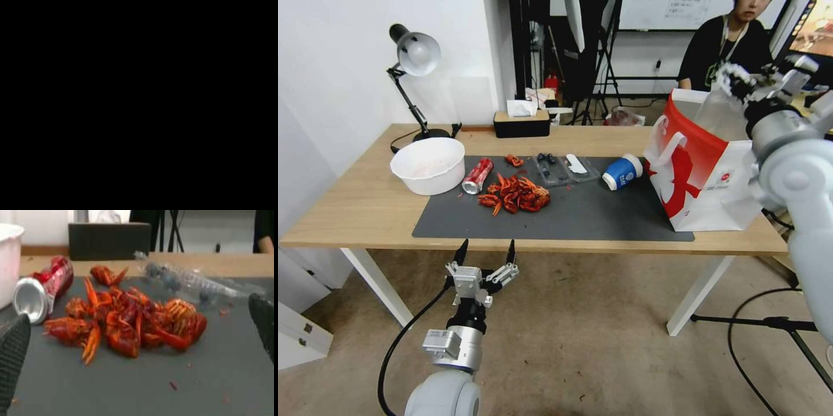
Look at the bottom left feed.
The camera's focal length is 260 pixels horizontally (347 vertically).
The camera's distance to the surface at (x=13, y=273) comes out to 430 mm.
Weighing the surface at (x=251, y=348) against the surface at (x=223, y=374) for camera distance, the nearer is the surface at (x=223, y=374).
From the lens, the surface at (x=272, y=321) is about 107 mm away.
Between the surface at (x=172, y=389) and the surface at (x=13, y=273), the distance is 305 mm.
